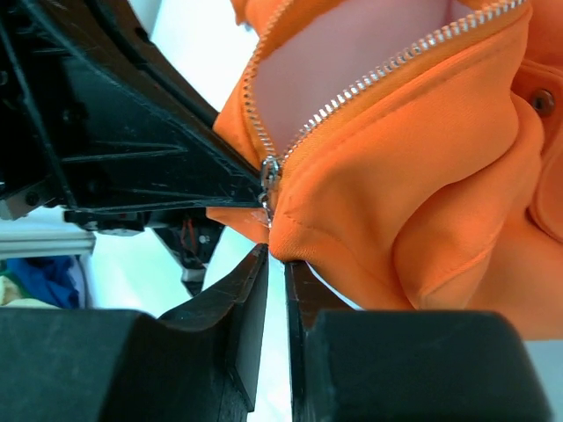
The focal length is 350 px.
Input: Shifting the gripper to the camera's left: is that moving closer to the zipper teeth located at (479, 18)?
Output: No.
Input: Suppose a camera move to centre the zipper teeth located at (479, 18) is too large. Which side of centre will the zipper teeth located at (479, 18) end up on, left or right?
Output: Left.
